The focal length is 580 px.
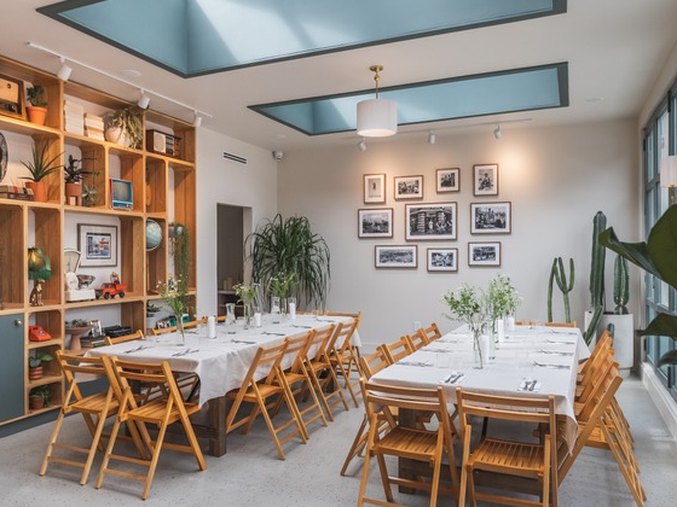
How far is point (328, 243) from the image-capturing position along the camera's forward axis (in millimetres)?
8577

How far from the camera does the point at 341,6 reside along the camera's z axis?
14.5ft

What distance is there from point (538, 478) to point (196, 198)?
17.1ft

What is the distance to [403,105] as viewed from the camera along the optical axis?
280 inches

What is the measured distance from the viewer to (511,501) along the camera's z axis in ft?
9.84

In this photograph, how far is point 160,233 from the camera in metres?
6.43

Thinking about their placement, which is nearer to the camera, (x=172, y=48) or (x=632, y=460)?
(x=632, y=460)

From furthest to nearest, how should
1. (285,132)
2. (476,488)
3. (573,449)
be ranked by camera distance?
(285,132), (476,488), (573,449)

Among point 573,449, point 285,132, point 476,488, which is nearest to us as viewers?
point 573,449

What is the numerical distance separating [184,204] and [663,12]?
5.14 meters

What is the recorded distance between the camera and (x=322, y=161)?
8606 millimetres

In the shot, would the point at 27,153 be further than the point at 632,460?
Yes

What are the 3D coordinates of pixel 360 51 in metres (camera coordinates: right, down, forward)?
(0.18, -1.61, 4.62)

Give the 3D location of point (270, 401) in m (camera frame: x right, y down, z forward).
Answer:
(-0.67, 1.45, 5.68)

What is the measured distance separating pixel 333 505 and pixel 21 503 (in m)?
1.84

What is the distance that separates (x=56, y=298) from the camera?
518 cm

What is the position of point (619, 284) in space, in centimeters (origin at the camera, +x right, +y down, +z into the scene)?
(321, 35, 673)

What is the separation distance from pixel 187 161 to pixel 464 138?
3620mm

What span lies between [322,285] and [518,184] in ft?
10.0

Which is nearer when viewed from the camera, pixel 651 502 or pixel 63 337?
pixel 651 502

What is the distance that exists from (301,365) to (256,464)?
3.43ft

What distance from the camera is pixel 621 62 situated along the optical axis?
16.5ft

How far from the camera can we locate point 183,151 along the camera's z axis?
7016 mm
